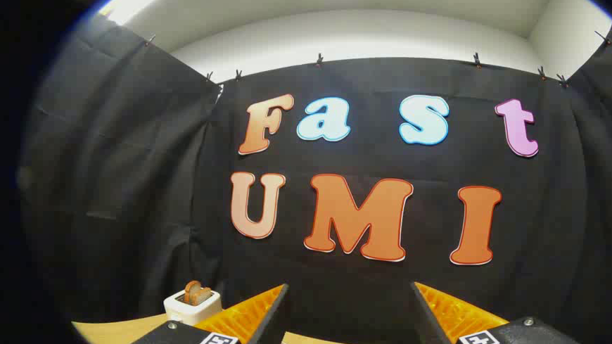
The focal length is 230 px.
Q: Which is farther away in this picture, the spot at 205,304 or the spot at 430,49?
A: The spot at 430,49
Q: The spot at 307,123 or the spot at 423,270: which one is nearer the camera?
A: The spot at 423,270
Q: How far are the spot at 205,304 and the spot at 237,245 from each other?
A: Around 40.2 cm
Q: Which of the spot at 240,219 and the spot at 518,190 is at the front, depth-wise?
A: The spot at 518,190
